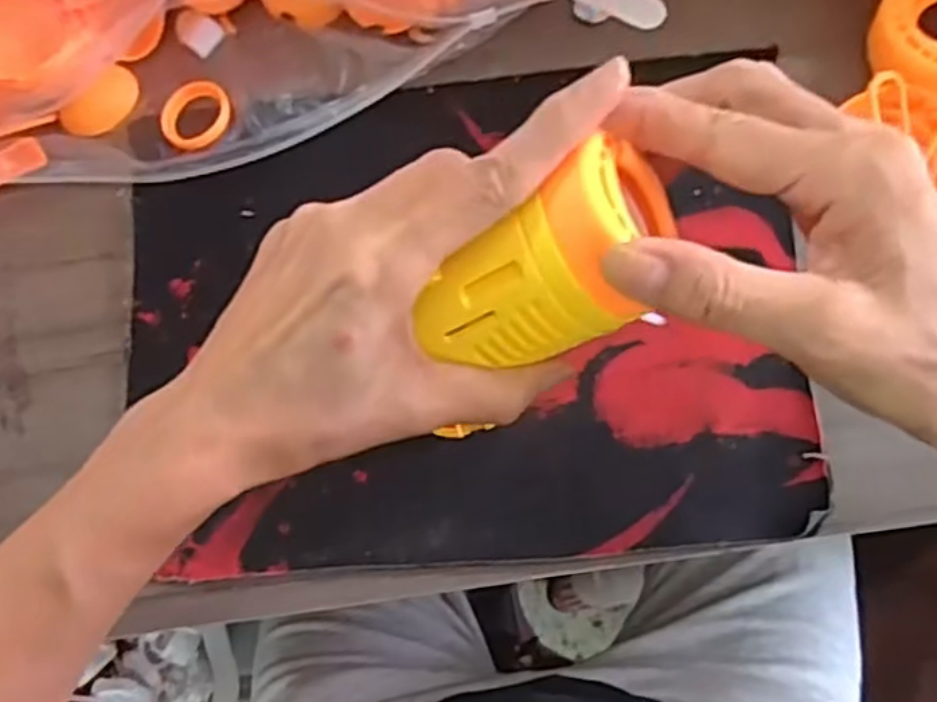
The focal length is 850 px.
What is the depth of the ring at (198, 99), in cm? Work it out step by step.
Endpoints: (195, 80), (195, 152)
Actual size: about 3.6 cm
Size in pixels = 152 - 80 = 72 px
Depth = focal length * actual size / size in pixels = 850 * 3.6 / 72 = 42.5 cm
